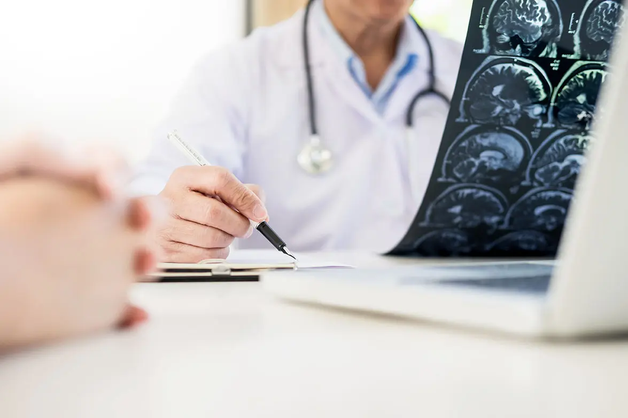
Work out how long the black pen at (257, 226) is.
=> About 199 millimeters.
